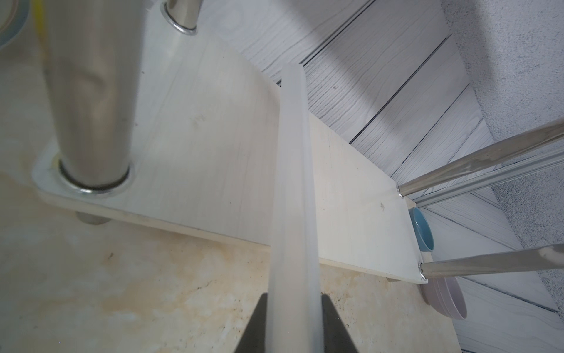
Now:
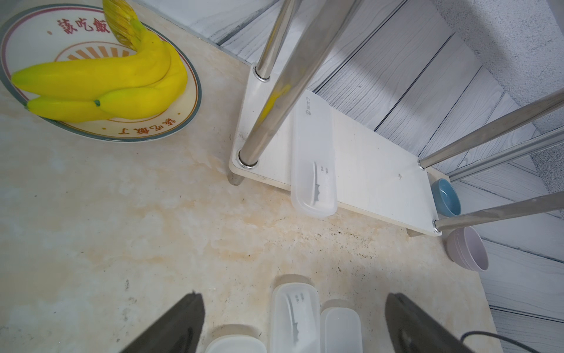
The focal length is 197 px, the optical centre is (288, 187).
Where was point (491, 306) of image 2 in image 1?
[463, 350]
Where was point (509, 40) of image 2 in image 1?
[503, 56]
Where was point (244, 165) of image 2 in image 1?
[79, 188]
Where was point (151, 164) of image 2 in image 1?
out of view
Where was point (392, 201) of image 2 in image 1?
[377, 244]
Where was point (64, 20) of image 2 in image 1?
out of view
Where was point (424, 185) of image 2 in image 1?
[406, 219]
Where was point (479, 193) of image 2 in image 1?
[445, 223]
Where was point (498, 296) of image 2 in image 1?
[468, 339]
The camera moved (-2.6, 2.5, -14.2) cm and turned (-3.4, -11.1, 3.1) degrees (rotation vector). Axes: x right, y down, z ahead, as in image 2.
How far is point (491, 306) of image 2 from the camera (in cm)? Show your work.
Match in image 1: (463, 350)
Lens distortion: small, but non-square pixels can throw off triangulation
Depth ≈ 59.6 cm
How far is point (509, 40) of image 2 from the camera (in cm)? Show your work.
Match in image 1: (503, 56)
Lens distortion: small, but non-square pixels can throw off triangulation
Depth ≈ 39.1 cm
